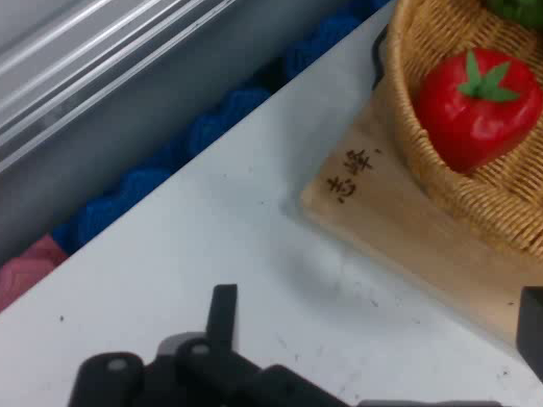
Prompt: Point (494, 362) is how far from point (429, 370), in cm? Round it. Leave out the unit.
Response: 4

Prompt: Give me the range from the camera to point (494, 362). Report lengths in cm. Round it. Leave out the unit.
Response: 39

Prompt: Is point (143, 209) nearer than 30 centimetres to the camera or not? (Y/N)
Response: N

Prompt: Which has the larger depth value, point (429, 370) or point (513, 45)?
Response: point (513, 45)

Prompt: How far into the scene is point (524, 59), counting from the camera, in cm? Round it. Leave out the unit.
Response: 46

